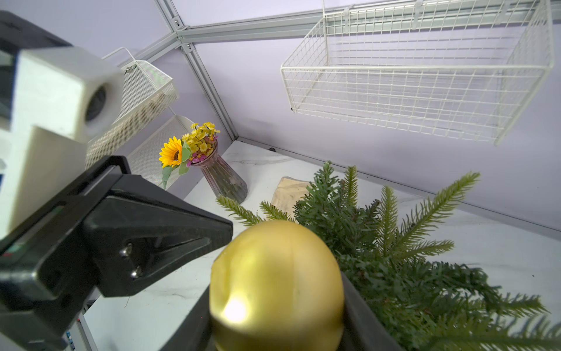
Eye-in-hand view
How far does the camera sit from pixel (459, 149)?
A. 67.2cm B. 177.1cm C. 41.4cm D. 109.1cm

C.

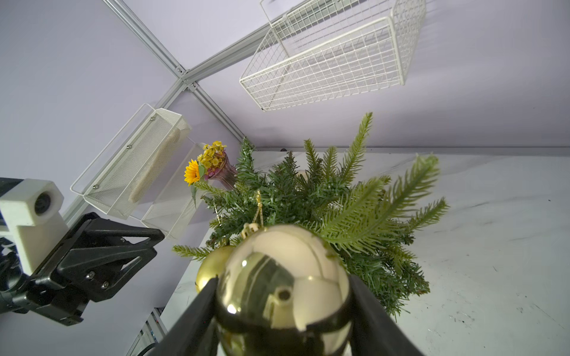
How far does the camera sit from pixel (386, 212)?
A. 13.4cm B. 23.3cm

A.

